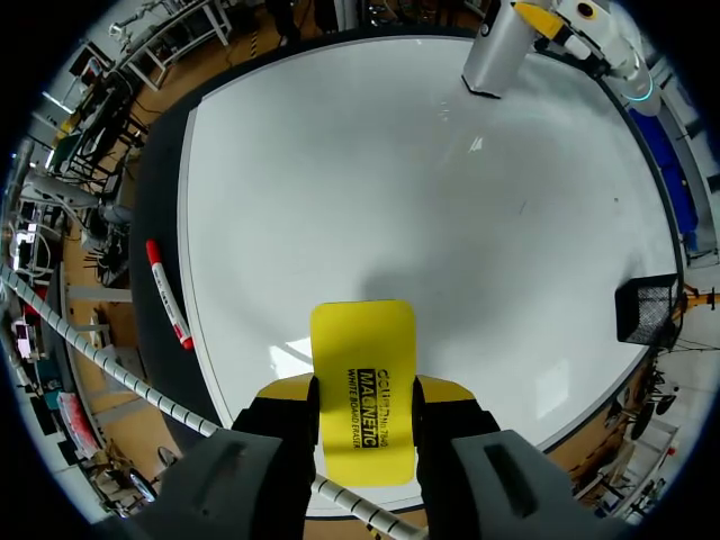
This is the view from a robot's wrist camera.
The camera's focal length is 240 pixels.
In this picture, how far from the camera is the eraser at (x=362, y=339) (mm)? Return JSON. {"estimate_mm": 105}
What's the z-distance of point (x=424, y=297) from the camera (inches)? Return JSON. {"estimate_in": 7.2}
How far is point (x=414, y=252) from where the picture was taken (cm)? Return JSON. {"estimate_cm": 18.6}
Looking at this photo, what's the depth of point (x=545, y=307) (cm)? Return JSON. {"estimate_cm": 17.5}
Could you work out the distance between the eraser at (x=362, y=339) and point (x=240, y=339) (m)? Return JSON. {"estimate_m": 0.139}
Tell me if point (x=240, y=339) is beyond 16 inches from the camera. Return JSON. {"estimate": false}
